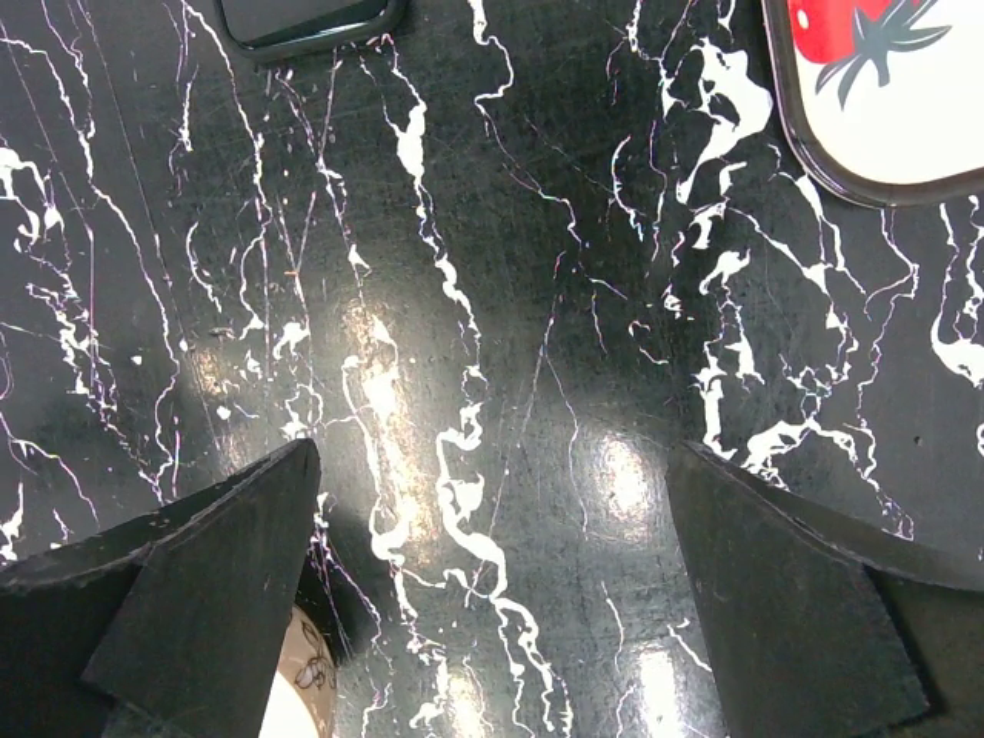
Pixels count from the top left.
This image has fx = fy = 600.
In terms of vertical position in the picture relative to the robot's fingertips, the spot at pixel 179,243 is further up.
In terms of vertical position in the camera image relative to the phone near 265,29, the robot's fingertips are further down.
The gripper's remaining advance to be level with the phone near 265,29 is 0.180 m.
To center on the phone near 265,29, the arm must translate left.
